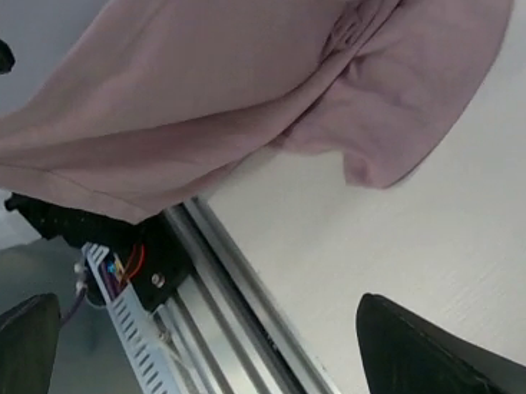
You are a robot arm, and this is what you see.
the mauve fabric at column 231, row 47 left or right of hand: right
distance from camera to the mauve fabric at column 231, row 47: 0.377 m
